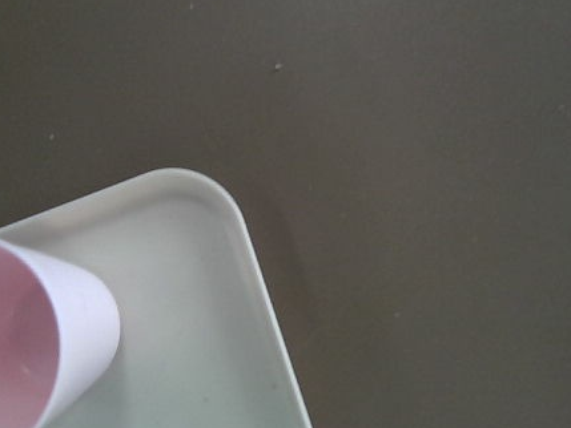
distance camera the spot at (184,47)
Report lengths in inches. 11.3 in
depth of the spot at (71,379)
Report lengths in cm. 20.3 cm
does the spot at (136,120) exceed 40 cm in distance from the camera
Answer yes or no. no
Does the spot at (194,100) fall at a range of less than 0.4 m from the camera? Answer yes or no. yes
